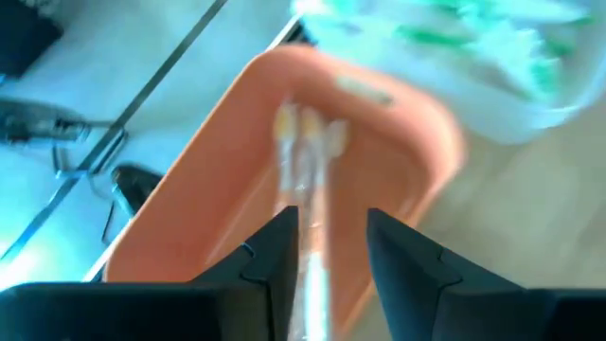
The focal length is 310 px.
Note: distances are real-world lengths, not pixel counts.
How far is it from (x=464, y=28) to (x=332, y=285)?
20.8 cm

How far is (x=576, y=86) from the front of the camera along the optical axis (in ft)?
0.614

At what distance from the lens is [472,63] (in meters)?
0.222

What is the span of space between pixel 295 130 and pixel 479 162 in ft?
0.457

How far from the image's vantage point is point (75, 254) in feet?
4.554

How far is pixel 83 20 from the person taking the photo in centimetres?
209.0

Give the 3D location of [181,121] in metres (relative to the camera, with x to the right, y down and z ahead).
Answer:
(-0.614, -0.257, 1.517)

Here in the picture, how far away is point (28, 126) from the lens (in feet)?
4.056

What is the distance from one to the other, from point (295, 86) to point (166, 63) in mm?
1736

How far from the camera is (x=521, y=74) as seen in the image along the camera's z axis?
202 mm

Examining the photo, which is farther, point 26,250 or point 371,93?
point 26,250

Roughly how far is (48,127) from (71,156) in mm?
410

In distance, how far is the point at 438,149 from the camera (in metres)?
0.186

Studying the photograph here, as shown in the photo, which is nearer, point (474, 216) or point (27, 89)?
point (474, 216)

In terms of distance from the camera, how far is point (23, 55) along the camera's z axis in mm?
1991

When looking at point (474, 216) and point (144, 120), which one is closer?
point (474, 216)

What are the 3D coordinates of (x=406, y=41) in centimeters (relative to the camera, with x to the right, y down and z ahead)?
(7.5, -9.8, 22.5)

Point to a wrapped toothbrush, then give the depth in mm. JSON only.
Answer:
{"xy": [305, 151], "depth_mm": 241}
